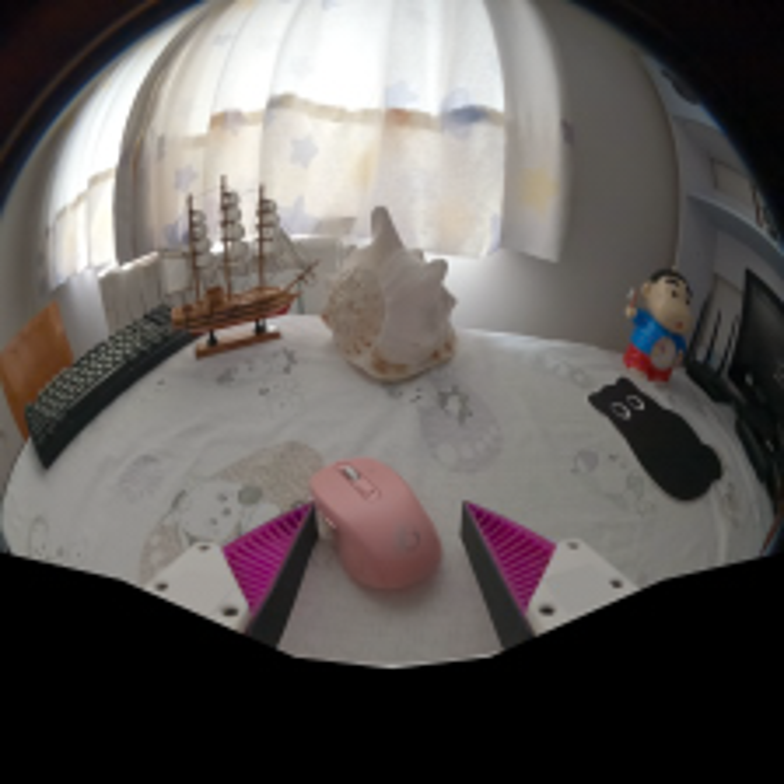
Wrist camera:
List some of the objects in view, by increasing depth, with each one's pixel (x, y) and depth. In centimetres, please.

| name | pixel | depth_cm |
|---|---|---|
| pink computer mouse | [383, 533] | 16.4 |
| white conch shell | [390, 309] | 33.1 |
| wooden model sailing ship | [218, 302] | 34.0 |

